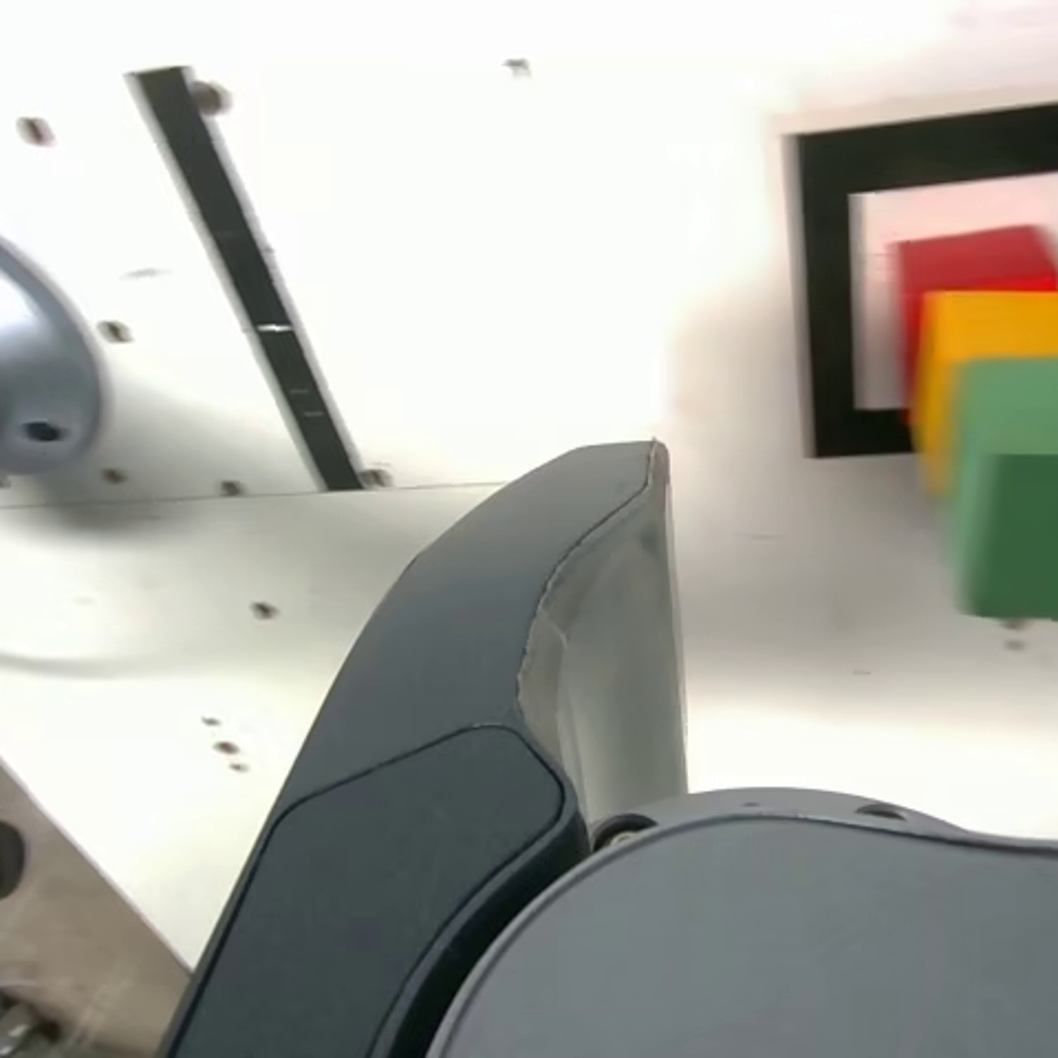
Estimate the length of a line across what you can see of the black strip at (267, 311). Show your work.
True size ~ 14.8 cm
Endpoints: (157, 72), (349, 488)
Size in the image = sqrt((349 - 157)**2 + (488 - 72)**2) = 458 px
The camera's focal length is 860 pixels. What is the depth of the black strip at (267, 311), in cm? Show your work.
Depth = focal length * true size / size in the image = 860 * 14.8 / 458 = 27.8 cm
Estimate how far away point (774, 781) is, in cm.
41.0
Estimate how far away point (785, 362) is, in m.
0.281
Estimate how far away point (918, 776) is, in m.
0.394
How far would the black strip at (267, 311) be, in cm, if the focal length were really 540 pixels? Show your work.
Depth = focal length * true size / size in the image = 540 * 14.8 / 458 = 17.4 cm
